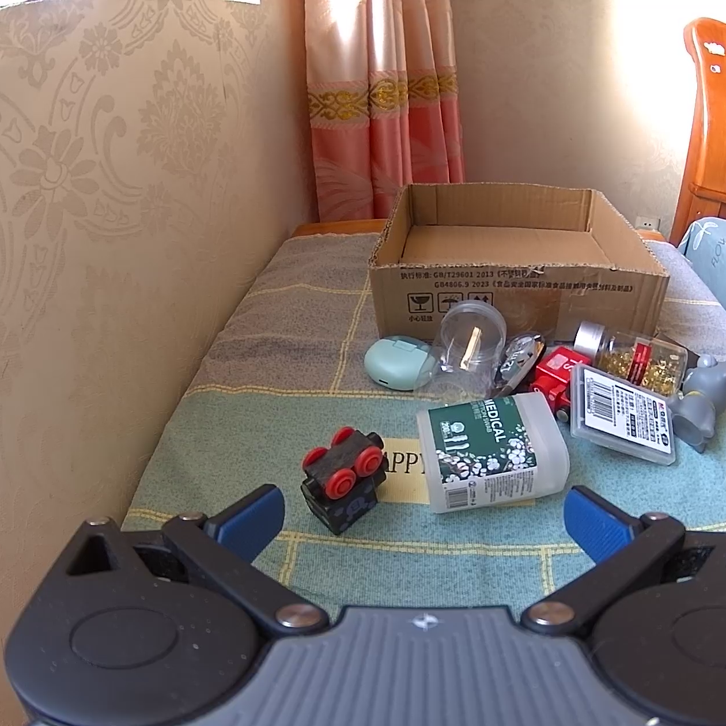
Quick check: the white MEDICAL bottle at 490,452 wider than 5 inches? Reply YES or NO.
NO
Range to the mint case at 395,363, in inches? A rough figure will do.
approximately 13 inches
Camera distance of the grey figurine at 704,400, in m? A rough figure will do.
approximately 0.26 metres
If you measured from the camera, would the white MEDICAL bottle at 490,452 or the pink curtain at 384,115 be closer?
the white MEDICAL bottle
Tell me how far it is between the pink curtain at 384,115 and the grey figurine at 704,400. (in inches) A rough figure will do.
approximately 23 inches
